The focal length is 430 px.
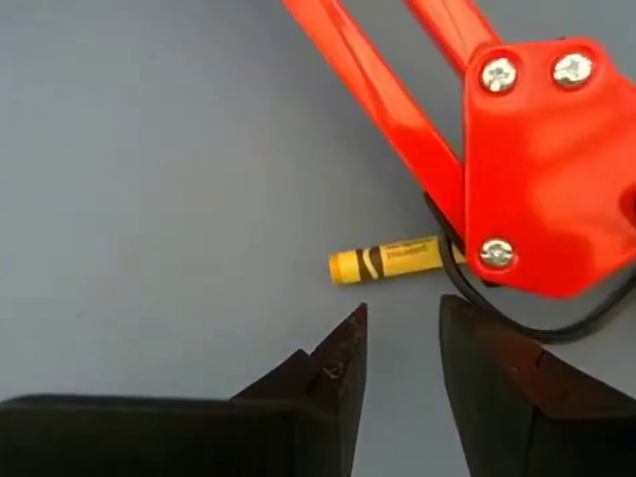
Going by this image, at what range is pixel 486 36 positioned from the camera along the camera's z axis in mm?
89

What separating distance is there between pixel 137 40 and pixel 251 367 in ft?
0.36

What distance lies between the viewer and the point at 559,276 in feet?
0.29

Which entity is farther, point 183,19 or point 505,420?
point 183,19

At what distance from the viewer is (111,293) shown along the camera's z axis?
13.1 centimetres

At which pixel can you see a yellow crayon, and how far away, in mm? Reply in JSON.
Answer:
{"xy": [386, 260], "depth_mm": 115}

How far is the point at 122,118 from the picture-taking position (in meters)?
0.14

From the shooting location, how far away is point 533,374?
0.06 meters

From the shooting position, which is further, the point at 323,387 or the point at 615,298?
the point at 615,298

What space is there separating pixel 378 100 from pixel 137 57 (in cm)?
8.9

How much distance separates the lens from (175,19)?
0.14 m

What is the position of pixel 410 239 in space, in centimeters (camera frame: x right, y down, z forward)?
(2.7, 0.0, 12.2)

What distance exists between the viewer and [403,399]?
0.12 m

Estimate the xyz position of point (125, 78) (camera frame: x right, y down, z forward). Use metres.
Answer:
(-0.061, -0.051, 0.142)

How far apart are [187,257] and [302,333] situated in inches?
1.61

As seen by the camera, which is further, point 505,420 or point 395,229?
point 395,229

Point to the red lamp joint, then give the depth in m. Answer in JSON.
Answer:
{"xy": [561, 167], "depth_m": 0.085}

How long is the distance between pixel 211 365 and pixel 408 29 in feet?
0.38

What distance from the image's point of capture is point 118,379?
0.13 m
